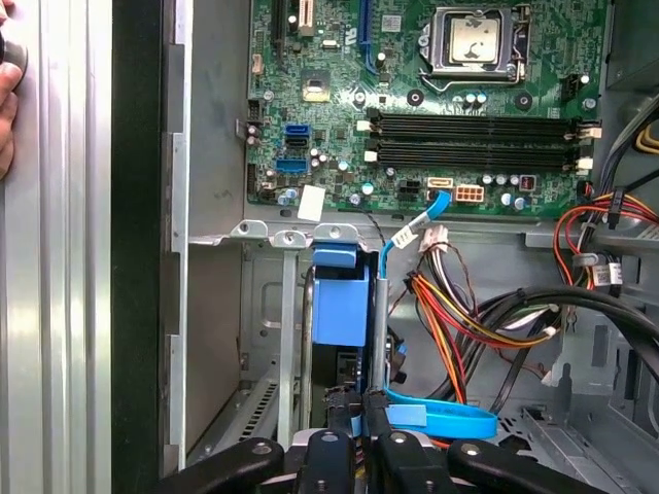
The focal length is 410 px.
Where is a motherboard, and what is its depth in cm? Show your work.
Position in the image: (385, 103)
Opposite edges: (248, 100), (597, 109)
Span in pixels = √((597 − 248)² + (109 − 100)²) = 349 px
Real span ≈ 25.0 cm
Depth = focal length × real span ÷ span in pixels = 410 × 25.0 ÷ 349 = 29.4 cm
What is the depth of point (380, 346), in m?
0.17
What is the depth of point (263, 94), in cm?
30.3
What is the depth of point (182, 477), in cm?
9.2
